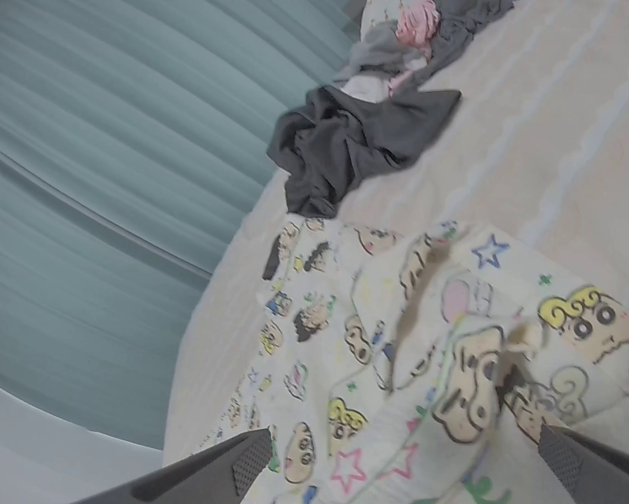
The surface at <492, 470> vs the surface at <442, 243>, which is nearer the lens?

Of the surface at <492, 470> and the surface at <442, 243>, the shallower in depth is the surface at <492, 470>.

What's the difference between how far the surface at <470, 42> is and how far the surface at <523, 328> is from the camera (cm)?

Depth-wise, the surface at <470, 42> exceeds the surface at <523, 328> by 25.6 centimeters.

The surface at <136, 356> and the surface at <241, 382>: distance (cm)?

distance from the surface at <136, 356> to the surface at <241, 382> is roughly 176.6 centimeters

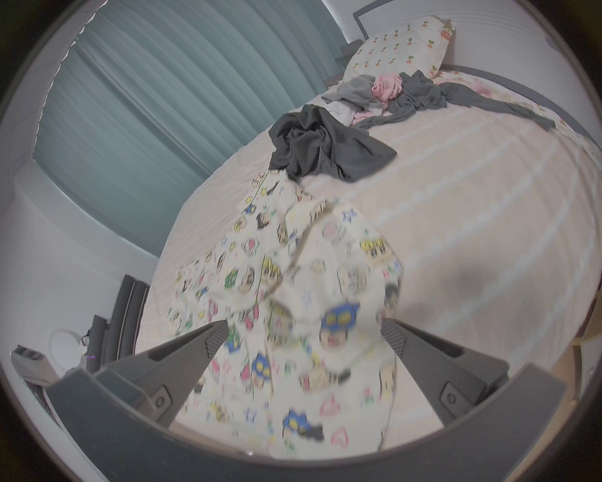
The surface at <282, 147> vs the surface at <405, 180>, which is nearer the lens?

Of the surface at <282, 147> and the surface at <405, 180>, the shallower in depth is the surface at <405, 180>.

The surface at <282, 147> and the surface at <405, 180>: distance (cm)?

distance from the surface at <282, 147> to the surface at <405, 180> is roughly 26.6 centimeters

